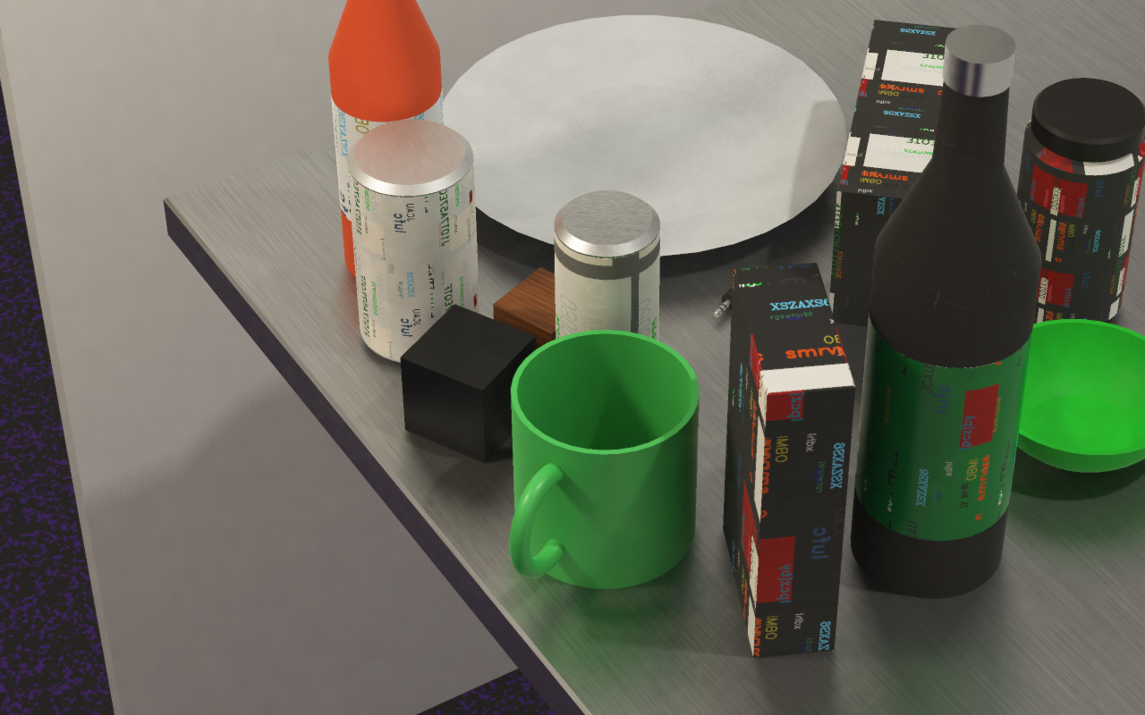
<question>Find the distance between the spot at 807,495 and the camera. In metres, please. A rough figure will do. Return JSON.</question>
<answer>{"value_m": 1.2}</answer>
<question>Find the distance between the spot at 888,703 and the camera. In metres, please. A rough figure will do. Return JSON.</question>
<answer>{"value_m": 1.3}</answer>
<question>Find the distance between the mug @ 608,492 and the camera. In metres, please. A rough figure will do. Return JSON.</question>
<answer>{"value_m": 1.3}</answer>
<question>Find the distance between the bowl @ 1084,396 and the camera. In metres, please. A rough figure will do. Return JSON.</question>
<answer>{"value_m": 1.4}</answer>
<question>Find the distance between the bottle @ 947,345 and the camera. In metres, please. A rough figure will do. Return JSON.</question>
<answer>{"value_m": 1.2}</answer>
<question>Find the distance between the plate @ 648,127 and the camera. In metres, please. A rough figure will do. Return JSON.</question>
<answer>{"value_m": 1.6}</answer>
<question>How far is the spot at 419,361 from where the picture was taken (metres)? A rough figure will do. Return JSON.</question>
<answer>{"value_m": 1.4}</answer>
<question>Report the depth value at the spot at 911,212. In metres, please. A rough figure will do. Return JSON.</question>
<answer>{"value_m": 1.2}</answer>
